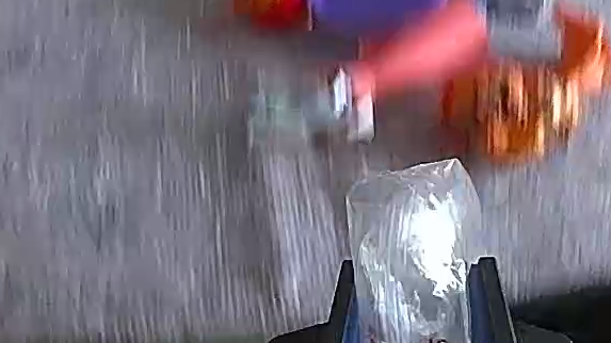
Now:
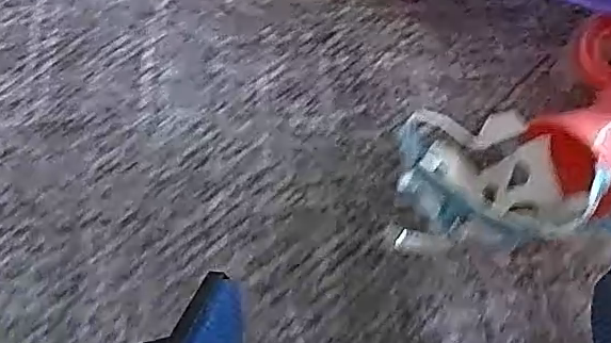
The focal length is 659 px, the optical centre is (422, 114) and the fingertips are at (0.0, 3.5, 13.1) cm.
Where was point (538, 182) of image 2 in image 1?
[322, 103]
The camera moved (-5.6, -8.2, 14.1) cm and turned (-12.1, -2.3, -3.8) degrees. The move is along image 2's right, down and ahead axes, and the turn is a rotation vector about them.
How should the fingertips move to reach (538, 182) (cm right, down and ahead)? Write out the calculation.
Same point in image 1: (322, 103)
Lens distortion: small
Without the rotation = (322, 103) rotated by (12.1, 2.3, 3.8) degrees = (352, -44)
Shift in y = -44 - 182 = -226 px
Pixels from centre = -44 - 114 = -158 px
Depth = (focal length * move down - pixels from centre * move ahead) / shift = (659 * (-8.2) - (-158) * 14.1) / (-226) = (-5403.8 - (-2227.8)) / (-226) = -3176 / (-226) = 14.1 cm
Right of the camera = (x - centre x) * depth / focal length = (538 - 422) * 14.1 / 659 = 2.5 cm
Down from the camera = (y - centre y) * depth / focal length = (182 - 114) * 14.1 / 659 = 1.5 cm
Offset = (right, down, depth) - fingertips = (2.5, 1.5, 14.1) - (0.0, 3.5, 13.1) = (2.5, -2.0, 1.0) cm
Between the fingers? maybe
